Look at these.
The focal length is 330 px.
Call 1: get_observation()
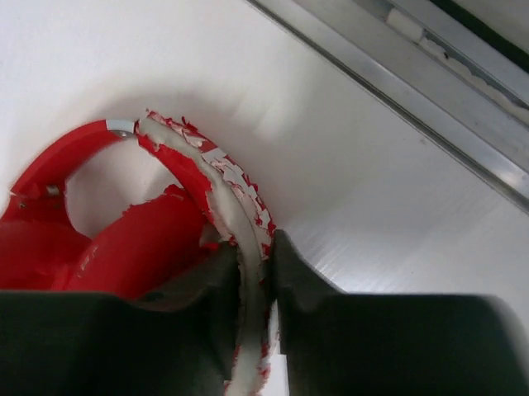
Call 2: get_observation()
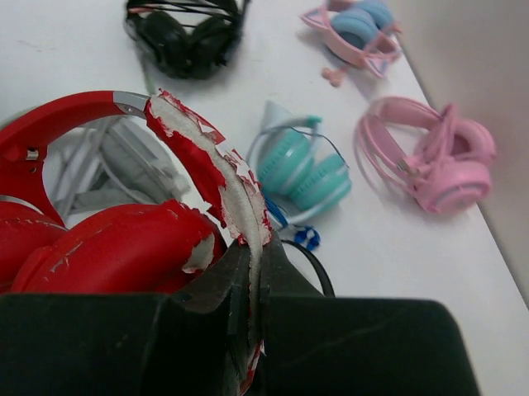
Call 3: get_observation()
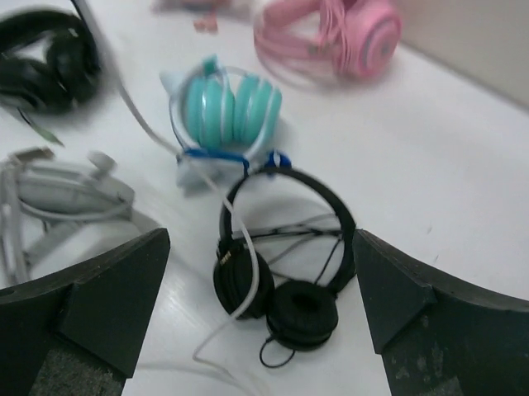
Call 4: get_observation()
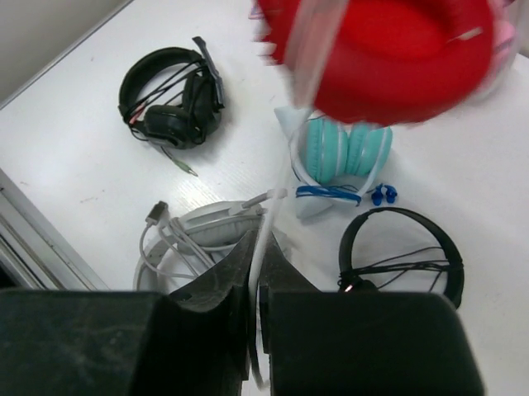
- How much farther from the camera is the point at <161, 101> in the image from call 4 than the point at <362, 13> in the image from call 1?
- 41.5 cm
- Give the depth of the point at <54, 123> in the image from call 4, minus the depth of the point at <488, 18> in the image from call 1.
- 43.1 cm
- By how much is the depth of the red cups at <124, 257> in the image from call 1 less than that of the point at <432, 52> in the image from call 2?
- 48.5 cm
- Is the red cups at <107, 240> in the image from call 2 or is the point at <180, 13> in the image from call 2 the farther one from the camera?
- the point at <180, 13> in the image from call 2
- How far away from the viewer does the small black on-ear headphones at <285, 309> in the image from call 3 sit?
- around 29.7 cm
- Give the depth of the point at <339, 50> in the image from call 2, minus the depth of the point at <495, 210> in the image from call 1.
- 41.3 cm
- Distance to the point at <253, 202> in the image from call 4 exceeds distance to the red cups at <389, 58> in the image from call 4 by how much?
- around 23.3 cm
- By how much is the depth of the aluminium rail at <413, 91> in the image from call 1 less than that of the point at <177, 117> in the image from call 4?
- 31.7 cm
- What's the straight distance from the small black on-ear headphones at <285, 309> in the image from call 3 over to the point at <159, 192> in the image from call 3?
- around 21.1 cm
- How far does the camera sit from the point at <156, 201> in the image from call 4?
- around 49.0 cm
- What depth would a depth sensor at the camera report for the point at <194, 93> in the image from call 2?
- around 47.1 cm
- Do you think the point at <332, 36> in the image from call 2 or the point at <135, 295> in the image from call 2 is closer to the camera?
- the point at <135, 295> in the image from call 2
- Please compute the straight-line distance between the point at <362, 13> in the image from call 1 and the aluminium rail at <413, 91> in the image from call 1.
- around 3.8 cm
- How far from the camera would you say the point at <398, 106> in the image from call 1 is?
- around 13.3 cm
